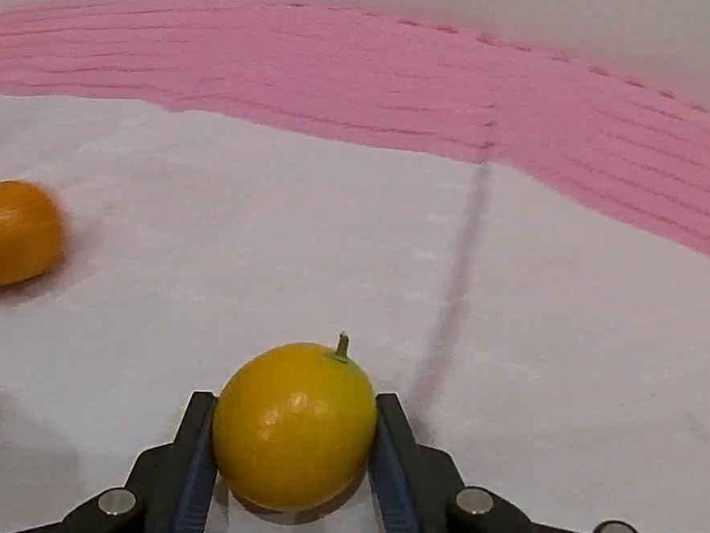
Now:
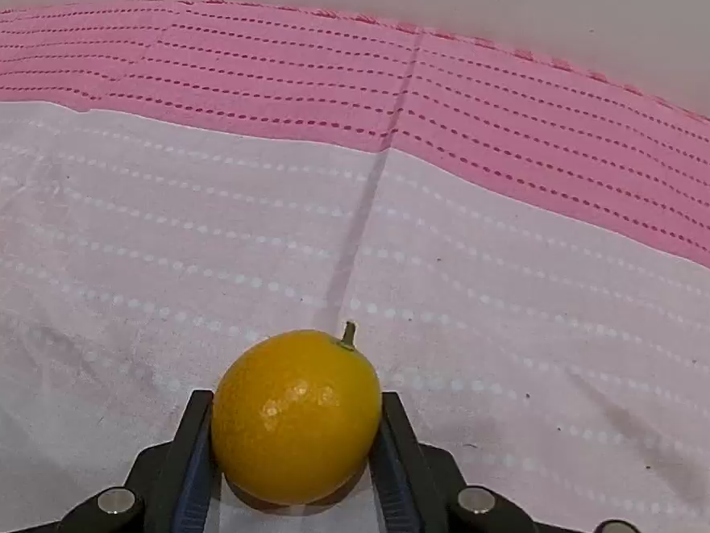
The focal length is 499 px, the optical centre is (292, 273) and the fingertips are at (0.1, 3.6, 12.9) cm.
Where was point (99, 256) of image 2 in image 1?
[210, 260]
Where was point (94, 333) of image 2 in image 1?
[214, 337]
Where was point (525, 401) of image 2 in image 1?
[597, 407]
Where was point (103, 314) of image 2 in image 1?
[221, 318]
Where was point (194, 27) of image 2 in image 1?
[282, 29]
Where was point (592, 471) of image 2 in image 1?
[654, 474]
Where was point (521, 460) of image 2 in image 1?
[598, 462]
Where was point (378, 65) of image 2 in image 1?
[466, 77]
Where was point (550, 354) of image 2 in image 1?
[621, 361]
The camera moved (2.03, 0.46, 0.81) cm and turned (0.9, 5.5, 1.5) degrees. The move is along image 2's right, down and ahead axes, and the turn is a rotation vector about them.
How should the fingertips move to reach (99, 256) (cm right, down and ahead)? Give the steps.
Same point in image 1: (210, 260)
Lens distortion: too large to triangulate
Depth ≈ 15.9 cm
Right of the camera ≈ -6.5 cm
Down from the camera ≈ -0.6 cm
From the fingertips = (right, down, depth) − fingertips = (-6.5, -0.6, 15.9) − (0.1, 3.6, 12.9) = (-6.6, -4.2, 3.0) cm
Would the fingertips close on that exact spot? no
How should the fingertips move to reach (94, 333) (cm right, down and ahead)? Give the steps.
Same point in image 1: (214, 337)
Lens distortion: too large to triangulate
Depth ≈ 13.9 cm
Right of the camera ≈ -5.9 cm
Down from the camera ≈ 1.8 cm
From the fingertips = (right, down, depth) − fingertips = (-5.9, 1.8, 13.9) − (0.1, 3.6, 12.9) = (-6.0, -1.8, 1.0) cm
Would the fingertips close on that exact spot? no
